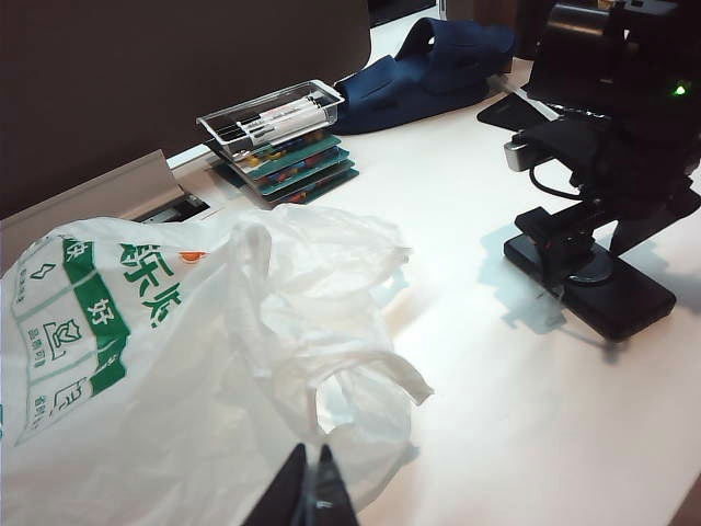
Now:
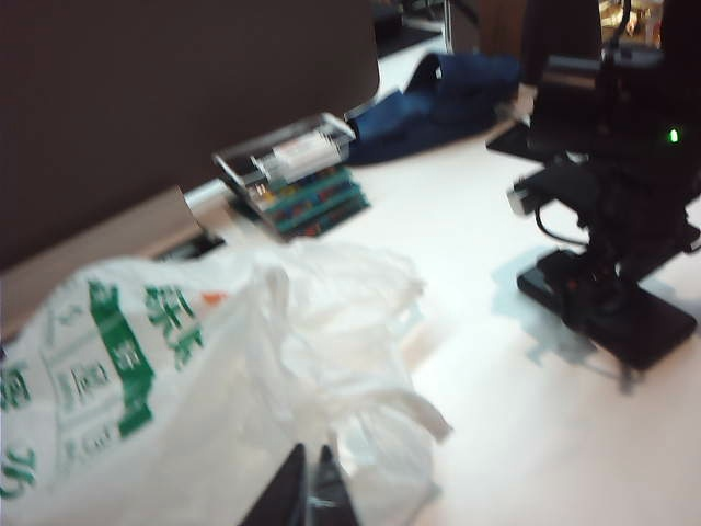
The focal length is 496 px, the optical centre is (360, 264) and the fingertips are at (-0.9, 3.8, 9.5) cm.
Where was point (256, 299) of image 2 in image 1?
[236, 255]
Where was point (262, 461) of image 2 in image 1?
[239, 419]
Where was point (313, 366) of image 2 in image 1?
[293, 324]
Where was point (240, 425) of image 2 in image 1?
[217, 382]
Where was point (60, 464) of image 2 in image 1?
[30, 418]
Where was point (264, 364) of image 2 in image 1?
[243, 320]
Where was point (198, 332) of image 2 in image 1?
[176, 290]
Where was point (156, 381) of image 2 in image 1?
[130, 338]
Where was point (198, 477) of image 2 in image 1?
[173, 433]
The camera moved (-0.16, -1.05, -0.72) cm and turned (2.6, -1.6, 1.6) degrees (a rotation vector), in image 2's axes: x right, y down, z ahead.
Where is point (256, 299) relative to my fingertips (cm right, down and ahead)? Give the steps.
Match in image 1: (236, 255)
Lens distortion: small
Corrected for the turn = (236, 255) rotated by (-2.6, 1.6, -1.6) degrees = (251, 281)
Parallax in y = 281 − 299 = -18 px
Pixels from centre = 281 − 264 = 17 px
Depth = (focal length × move down − pixels from centre × move ahead) ÷ parallax = (496 × (-1.05) − 17 × (-0.72)) ÷ (-18) = (-520.8 − (-12.24)) ÷ (-18) = -508.56 ÷ (-18) = 28.3 cm
Right of the camera = (x − centre x) × depth ÷ focal length = (256 − 360) × 28.3 ÷ 496 = -5.9 cm
Down from the camera = (y − centre y) × depth ÷ focal length = (299 − 264) × 28.3 ÷ 496 = 2.0 cm
From the fingertips = (right, down, depth) − fingertips = (-5.9, 2.0, 28.3) − (-0.9, 3.8, 9.5) = (-5.0, -1.8, 18.8) cm
Between the fingers? no
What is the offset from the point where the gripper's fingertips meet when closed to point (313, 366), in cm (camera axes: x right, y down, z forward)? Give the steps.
Match in image 1: (293, 324)
Lens distortion: small
Corrected for the turn = (293, 324) rotated by (-2.6, 1.6, -1.6) degrees = (309, 348)
Parallax in y = 348 − 366 = -18 px
Pixels from centre = 348 − 264 = 84 px
Depth = (focal length × move down − pixels from centre × move ahead) ÷ parallax = (496 × (-1.05) − 84 × (-0.72)) ÷ (-18) = (-520.8 − (-60.48)) ÷ (-18) = -460.32 ÷ (-18) = 25.6 cm
Right of the camera = (x − centre x) × depth ÷ focal length = (313 − 360) × 25.6 ÷ 496 = -2.4 cm
Down from the camera = (y − centre y) × depth ÷ focal length = (366 − 264) × 25.6 ÷ 496 = 5.3 cm
From the fingertips = (right, down, depth) − fingertips = (-2.4, 5.3, 25.6) − (-0.9, 3.8, 9.5) = (-1.5, 1.5, 16.1) cm
Between the fingers? no
